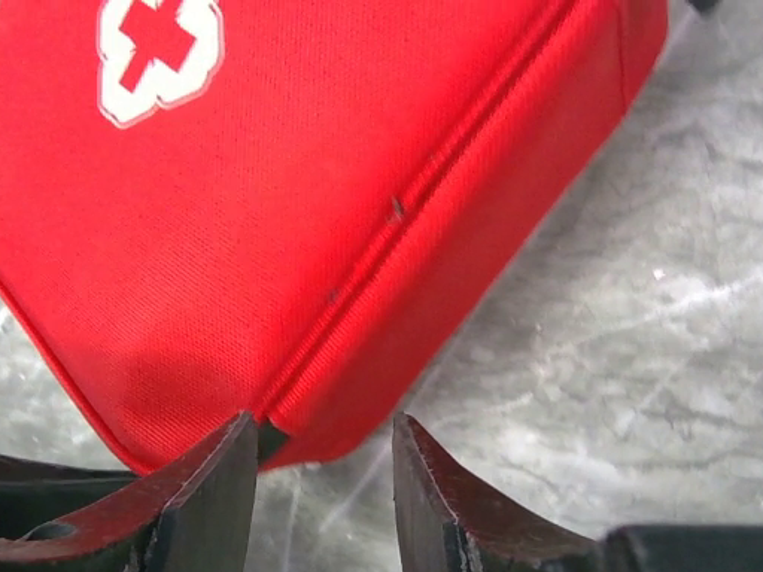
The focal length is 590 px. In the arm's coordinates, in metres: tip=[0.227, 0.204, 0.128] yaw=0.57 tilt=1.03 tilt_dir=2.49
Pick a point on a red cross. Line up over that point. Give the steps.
Red cross: pixel (155, 30)
Where the gripper would land: (470, 413)
Error right in the image ≈ -0.073 m
Error up in the image ≈ 0.134 m
Image right, in the arm's axes = (cos(yaw), sin(yaw)) = (cos(0.57), sin(0.57)) = (0.842, 0.540)
Image up, in the arm's axes = (-sin(yaw), cos(yaw)) = (-0.540, 0.842)
Move = error right × image right + error up × image up = -0.073 × (0.842, 0.540) + 0.134 × (-0.540, 0.842) = (-0.134, 0.073) m
Goal = tip + move = (0.227, 0.204) + (-0.134, 0.073) = (0.093, 0.277) m
Length of the move = √((-0.134)² + 0.073²) = 0.153 m
Lined up already (within 0.02 m)? 0.153 ≥ 0.02, so no
